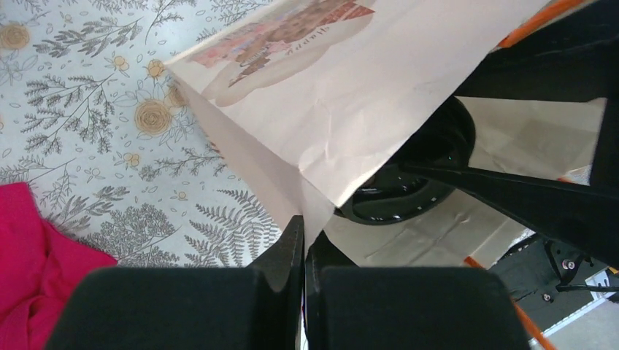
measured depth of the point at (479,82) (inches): 5.2
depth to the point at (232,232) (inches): 14.4
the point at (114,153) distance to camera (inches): 13.6
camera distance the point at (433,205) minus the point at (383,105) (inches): 3.0
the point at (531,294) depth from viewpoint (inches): 16.7
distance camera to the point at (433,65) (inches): 3.8
